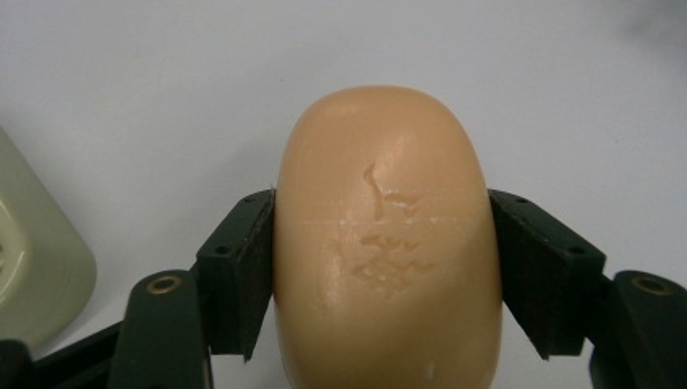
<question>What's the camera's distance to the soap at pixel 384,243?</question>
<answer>Maybe 7.6 centimetres.</answer>
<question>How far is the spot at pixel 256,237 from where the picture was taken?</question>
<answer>It's 7.8 centimetres away.</answer>
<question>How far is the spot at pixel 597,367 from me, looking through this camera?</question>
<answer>I'd estimate 6.5 centimetres.</answer>
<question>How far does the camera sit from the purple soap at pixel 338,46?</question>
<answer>The camera can't see the purple soap from here.</answer>
